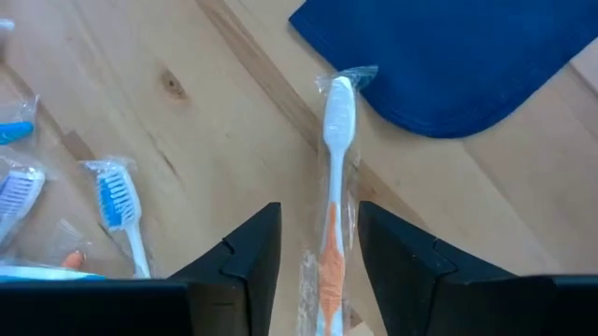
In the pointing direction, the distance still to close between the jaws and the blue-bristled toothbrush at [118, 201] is 3.7 cm.
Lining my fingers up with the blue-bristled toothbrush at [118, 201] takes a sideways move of 9.9 cm left.
